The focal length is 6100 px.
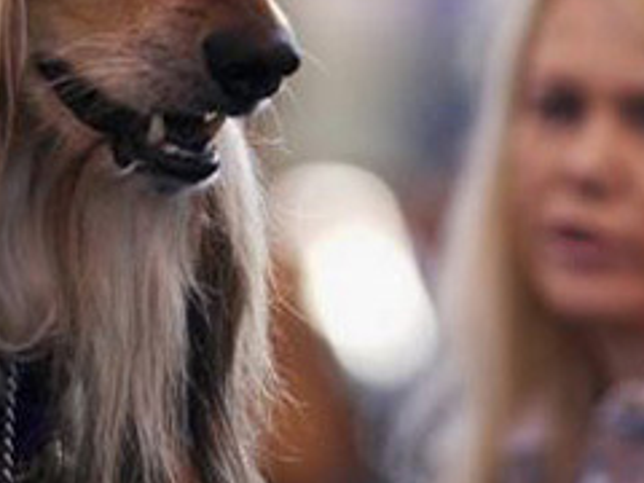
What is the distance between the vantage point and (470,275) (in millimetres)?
7584

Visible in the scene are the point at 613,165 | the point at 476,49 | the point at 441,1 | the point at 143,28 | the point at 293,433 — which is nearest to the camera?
the point at 143,28

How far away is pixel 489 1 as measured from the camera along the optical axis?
7856 millimetres

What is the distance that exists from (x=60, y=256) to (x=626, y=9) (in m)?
3.13

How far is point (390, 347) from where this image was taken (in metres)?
17.0

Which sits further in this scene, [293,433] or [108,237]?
[293,433]

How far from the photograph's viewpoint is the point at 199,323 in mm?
4207

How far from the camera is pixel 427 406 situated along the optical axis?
26.8ft

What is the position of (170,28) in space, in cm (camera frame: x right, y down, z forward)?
(-10, -14, 393)

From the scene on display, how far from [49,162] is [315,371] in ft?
22.6

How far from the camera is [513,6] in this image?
24.6 ft

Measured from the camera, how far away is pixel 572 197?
7.15m

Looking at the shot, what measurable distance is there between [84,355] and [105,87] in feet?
0.64

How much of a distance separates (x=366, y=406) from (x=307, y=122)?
13.5 metres

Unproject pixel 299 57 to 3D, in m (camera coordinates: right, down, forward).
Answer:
(-0.01, -0.12, 3.90)

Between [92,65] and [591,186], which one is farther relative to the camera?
[591,186]

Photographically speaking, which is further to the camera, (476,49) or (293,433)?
(293,433)

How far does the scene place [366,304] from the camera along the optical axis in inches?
684

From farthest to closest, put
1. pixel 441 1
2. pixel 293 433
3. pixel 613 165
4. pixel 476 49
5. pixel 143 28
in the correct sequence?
pixel 441 1, pixel 293 433, pixel 476 49, pixel 613 165, pixel 143 28

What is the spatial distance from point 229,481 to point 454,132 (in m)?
24.2

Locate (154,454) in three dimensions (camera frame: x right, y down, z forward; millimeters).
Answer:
(-112, 143, 4095)

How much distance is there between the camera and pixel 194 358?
4.21 meters

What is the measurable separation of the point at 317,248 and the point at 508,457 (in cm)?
1074
